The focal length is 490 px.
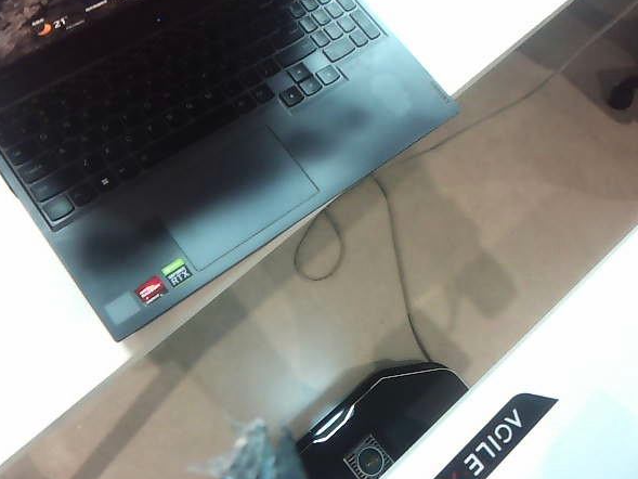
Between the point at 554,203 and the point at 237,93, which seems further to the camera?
the point at 554,203

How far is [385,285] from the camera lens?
4.018 ft

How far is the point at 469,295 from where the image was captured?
49.05 inches

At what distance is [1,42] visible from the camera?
381mm

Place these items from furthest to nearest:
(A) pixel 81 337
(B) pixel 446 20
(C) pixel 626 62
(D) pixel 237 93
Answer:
1. (C) pixel 626 62
2. (B) pixel 446 20
3. (D) pixel 237 93
4. (A) pixel 81 337

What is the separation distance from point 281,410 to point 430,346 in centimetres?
38.7

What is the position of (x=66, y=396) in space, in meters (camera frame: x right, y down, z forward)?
(-0.184, 0.114, 0.358)

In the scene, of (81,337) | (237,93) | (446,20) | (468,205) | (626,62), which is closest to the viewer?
(81,337)

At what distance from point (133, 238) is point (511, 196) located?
119.1cm

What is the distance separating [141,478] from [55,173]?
850mm

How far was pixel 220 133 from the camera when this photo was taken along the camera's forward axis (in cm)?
42.0

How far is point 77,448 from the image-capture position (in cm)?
102.4

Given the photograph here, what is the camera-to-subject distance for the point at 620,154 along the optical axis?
4.750 feet

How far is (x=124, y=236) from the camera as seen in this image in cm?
38.1

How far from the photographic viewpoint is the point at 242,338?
3.726 ft

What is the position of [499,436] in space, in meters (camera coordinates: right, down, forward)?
(0.145, 0.158, 0.394)

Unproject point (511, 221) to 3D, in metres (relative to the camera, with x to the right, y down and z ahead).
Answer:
(0.519, -0.048, 1.331)

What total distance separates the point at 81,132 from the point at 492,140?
123.3 centimetres

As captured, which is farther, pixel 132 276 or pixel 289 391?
pixel 289 391

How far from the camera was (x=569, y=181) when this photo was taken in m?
1.395

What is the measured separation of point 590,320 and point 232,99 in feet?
1.217

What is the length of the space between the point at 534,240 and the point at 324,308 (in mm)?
602

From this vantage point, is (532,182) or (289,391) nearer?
(289,391)
